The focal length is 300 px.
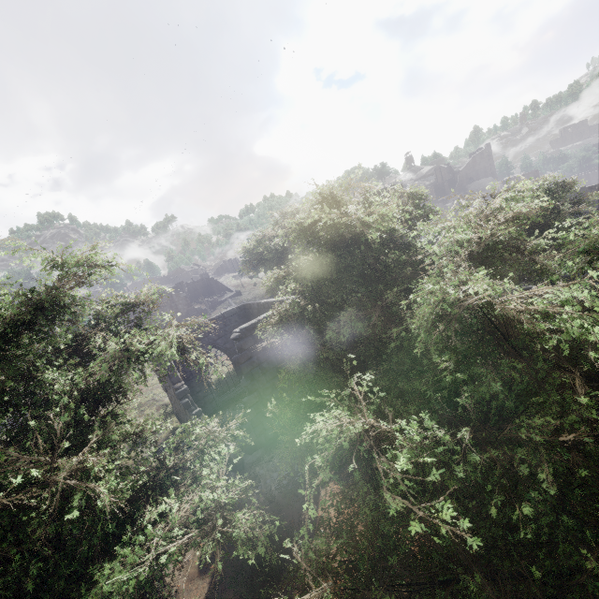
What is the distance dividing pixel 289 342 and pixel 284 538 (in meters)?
5.61

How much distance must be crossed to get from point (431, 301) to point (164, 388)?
587 inches

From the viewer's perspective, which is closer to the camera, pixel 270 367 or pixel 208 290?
pixel 270 367

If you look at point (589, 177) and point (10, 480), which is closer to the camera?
point (10, 480)

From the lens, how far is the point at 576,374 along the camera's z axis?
2.61m

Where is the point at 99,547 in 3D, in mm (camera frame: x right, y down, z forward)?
(-2313, 2876, 3467)

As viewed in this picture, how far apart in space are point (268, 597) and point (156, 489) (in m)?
5.10

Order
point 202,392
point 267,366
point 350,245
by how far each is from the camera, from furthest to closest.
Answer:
point 202,392, point 267,366, point 350,245

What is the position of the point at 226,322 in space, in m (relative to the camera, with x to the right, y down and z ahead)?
(-4.12, 1.30, 17.03)

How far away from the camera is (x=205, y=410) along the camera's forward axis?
52.1ft

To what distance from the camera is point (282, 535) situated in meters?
8.40

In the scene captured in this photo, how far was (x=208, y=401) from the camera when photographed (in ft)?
52.5

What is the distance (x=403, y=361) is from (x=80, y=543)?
4.95 meters

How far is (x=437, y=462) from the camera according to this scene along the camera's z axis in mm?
2387

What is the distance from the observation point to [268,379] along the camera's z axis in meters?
12.0

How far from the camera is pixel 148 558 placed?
11.1 feet

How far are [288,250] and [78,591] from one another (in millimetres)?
18746

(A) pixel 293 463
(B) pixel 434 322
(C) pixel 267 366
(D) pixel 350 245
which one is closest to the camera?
(B) pixel 434 322

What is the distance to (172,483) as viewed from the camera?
4832 millimetres

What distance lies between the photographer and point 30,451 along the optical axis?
4.67 metres

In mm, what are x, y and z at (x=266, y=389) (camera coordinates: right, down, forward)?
(-1319, 3586, 11891)

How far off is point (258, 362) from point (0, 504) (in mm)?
8831

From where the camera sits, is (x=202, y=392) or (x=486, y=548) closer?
(x=486, y=548)
